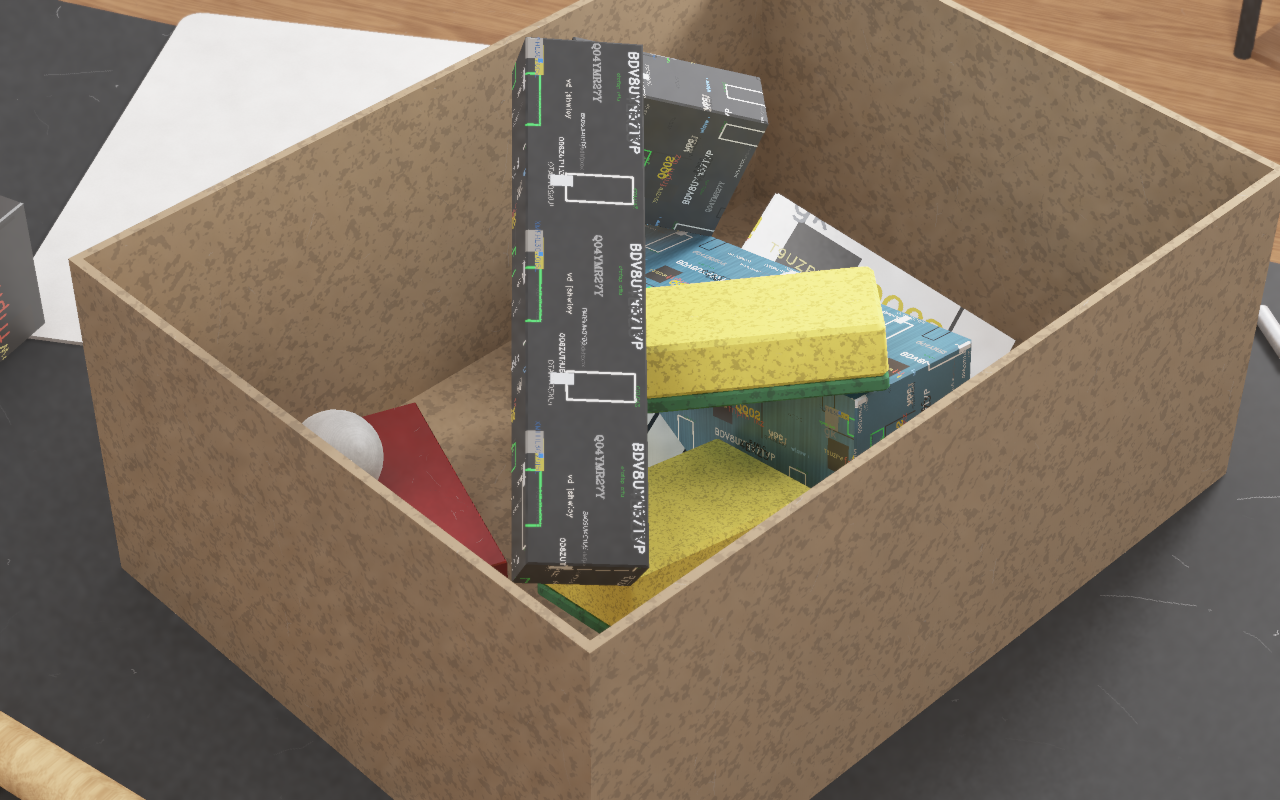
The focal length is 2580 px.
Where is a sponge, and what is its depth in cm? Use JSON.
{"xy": [765, 340], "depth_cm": 99.4}
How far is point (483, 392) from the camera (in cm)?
121.9
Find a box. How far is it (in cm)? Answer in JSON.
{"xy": [578, 315], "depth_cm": 95.8}
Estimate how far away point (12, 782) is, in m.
1.02
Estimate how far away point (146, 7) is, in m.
2.75
